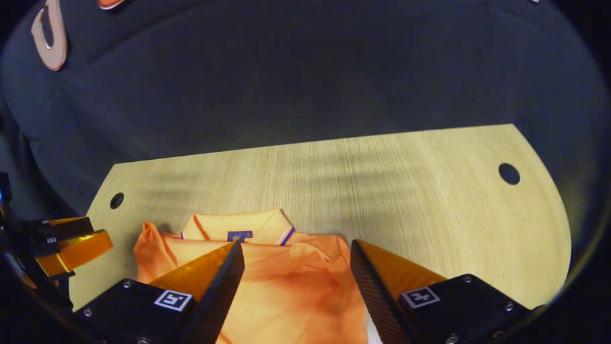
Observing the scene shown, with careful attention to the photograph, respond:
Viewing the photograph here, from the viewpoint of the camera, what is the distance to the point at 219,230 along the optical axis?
282mm

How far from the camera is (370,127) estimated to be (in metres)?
0.344

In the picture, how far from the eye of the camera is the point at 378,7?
156mm

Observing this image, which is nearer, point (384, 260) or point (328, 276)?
point (384, 260)

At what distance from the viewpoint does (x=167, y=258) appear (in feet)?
0.775

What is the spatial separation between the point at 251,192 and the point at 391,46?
30.6cm

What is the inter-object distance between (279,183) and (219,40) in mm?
247

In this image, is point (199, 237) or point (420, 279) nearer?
point (420, 279)

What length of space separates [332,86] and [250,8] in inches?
6.18

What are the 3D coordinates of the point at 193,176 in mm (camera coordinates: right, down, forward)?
(-211, 12, 371)

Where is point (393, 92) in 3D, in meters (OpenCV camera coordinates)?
(0.128, -0.124, 0.270)

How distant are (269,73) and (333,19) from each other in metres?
0.115

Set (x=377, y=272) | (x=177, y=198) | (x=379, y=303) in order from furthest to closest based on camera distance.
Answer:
1. (x=177, y=198)
2. (x=377, y=272)
3. (x=379, y=303)

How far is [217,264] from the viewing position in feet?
0.362

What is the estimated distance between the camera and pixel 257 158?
0.377 m

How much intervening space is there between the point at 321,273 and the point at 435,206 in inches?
7.17

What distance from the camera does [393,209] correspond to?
27.3 centimetres

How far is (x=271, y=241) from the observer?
0.850 ft

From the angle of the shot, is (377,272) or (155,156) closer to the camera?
(377,272)

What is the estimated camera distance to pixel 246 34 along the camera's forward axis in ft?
0.637

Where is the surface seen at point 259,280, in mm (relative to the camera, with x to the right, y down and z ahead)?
(-52, 147, 222)

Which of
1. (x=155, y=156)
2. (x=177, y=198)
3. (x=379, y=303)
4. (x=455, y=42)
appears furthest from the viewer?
(x=155, y=156)

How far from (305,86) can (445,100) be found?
0.224m
